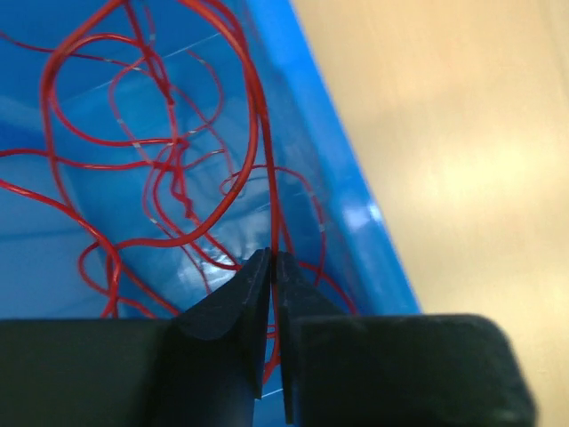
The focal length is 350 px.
The blue bin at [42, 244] is positioned to the gripper's left.
In the pointing direction, the distance still to close between the jaws and the blue bin is 0.01 m.
